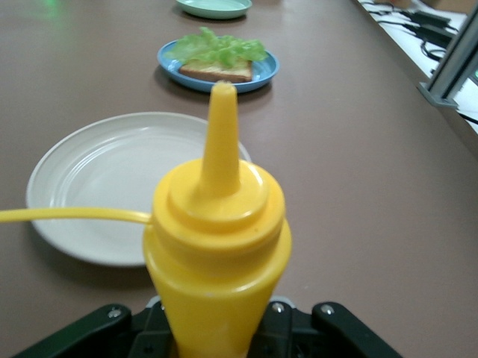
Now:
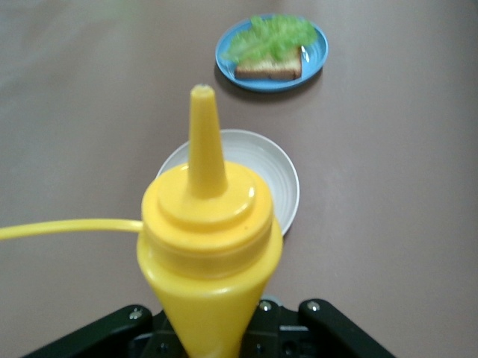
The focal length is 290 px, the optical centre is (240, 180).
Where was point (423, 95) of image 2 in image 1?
[372, 115]
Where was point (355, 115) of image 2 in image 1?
[309, 123]
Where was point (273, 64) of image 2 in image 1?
[222, 70]
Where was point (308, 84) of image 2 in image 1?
[258, 93]
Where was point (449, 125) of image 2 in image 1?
[402, 140]
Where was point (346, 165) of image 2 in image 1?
[305, 166]
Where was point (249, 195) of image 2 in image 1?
moved
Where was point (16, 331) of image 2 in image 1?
out of view
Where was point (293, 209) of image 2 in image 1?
hidden
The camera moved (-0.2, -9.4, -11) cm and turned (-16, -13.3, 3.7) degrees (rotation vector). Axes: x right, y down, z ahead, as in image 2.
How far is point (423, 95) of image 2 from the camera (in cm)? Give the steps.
Match in image 1: (372, 115)
Lens distortion: small
Without the rotation = (372, 115) rotated by (16, 13.3, -3.7) degrees = (481, -12)
Parallax in y = -12 - 95 = -107 px
Pixels from centre = -12 - 180 = -192 px
Depth = (focal length * move down - pixels from centre * move ahead) / parallax = (290 * (-9.4) - (-192) * (-11)) / (-107) = (-2726 - 2112) / (-107) = -4838 / (-107) = 45.2 cm
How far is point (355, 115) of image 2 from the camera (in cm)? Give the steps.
Match in image 1: (309, 123)
Lens distortion: small
Without the rotation = (309, 123) rotated by (16, 13.3, -3.7) degrees = (391, 13)
Parallax in y = 13 - 115 = -102 px
Pixels from centre = 13 - 180 = -167 px
Depth = (focal length * move down - pixels from centre * move ahead) / parallax = (290 * (-9.4) - (-167) * (-11)) / (-102) = (-2726 - 1837) / (-102) = -4563 / (-102) = 44.7 cm
